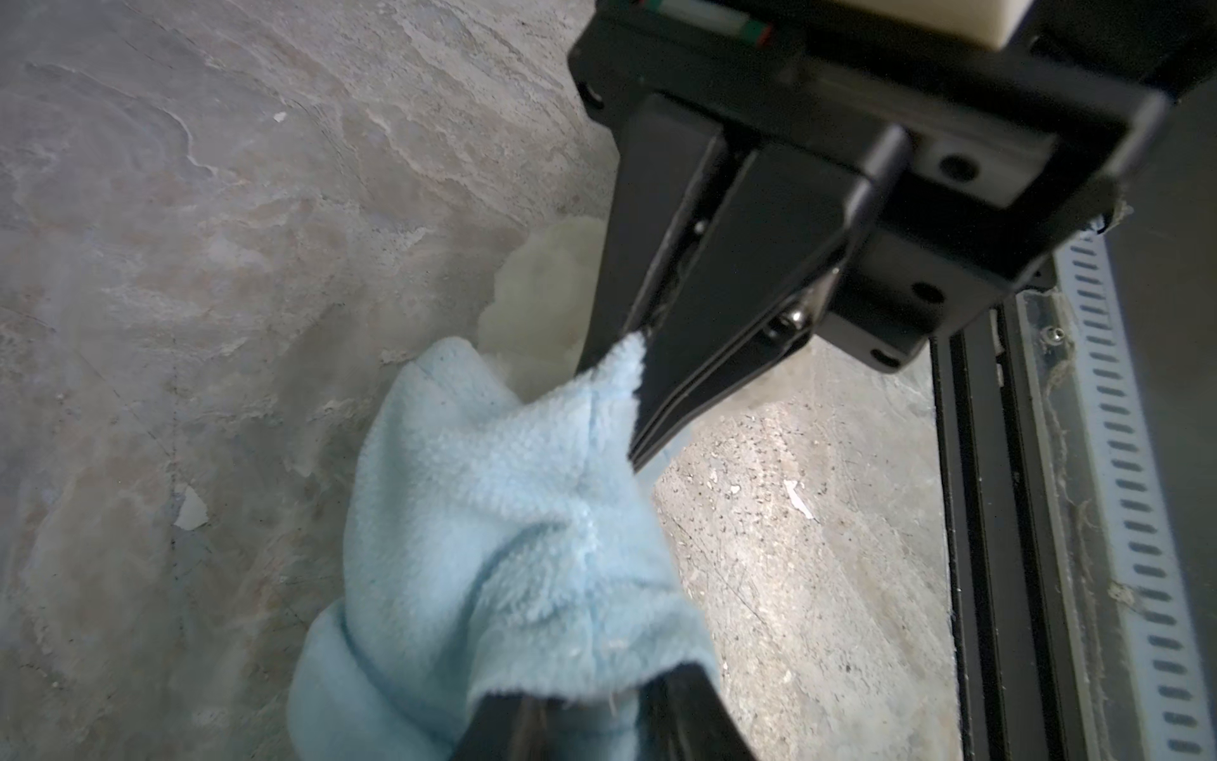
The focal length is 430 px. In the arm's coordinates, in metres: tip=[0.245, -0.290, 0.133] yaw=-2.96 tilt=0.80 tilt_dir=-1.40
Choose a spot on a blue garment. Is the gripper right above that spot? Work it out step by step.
Blue garment: at (509, 572)
Going straight down, the gripper lands at: (595, 638)
Offset right in the picture ≈ -0.016 m
Offset up in the picture ≈ 0.013 m
Picture right, in the arm's axes = (cos(yaw), sin(yaw)) = (cos(-2.96), sin(-2.96)) = (-0.984, -0.181)
Picture up, in the arm's axes = (-sin(yaw), cos(yaw)) = (0.181, -0.984)
Move = offset right · picture right + offset up · picture up = -0.016 · (-0.984, -0.181) + 0.013 · (0.181, -0.984) = (0.018, -0.010) m
New position = tip + move = (0.245, -0.290) + (0.018, -0.010) = (0.263, -0.300) m
Distance to move = √(0.018² + (-0.010)²) = 0.021 m
Lined up (within 0.02 m)? 0.021 ≥ 0.02, so no
